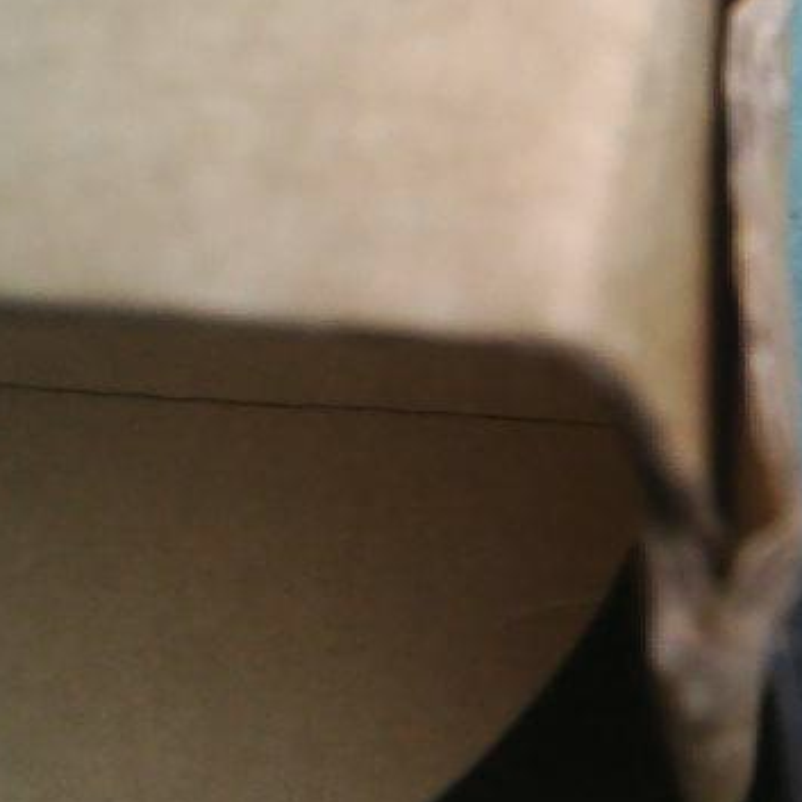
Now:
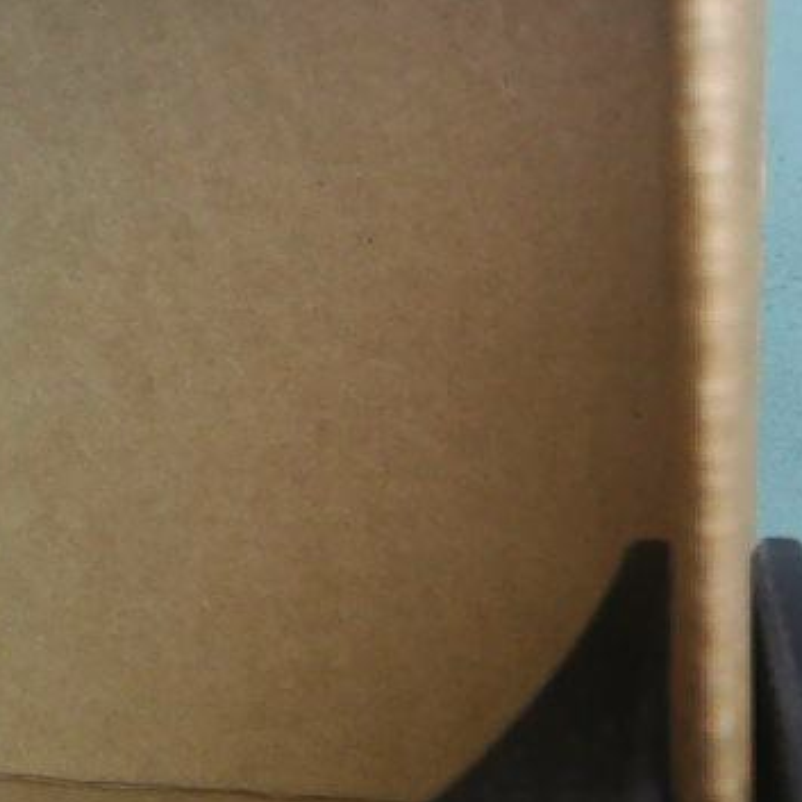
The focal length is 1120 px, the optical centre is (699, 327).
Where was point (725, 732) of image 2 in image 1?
moved
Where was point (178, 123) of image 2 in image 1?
out of view
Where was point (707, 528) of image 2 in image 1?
moved
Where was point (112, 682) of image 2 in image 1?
out of view
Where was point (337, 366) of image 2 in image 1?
out of view
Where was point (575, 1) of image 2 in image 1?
out of view
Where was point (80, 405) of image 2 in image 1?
out of view
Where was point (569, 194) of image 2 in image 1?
out of view
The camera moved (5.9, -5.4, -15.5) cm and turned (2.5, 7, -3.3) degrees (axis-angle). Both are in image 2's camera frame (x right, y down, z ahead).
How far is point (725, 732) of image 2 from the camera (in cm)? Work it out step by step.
Same point in image 1: it moved, so can't triangulate
Depth by eye ≈ 9.1 cm
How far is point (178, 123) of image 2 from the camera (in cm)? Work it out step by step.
Same point in image 1: out of view, so can't triangulate
Depth by eye ≈ 17.7 cm
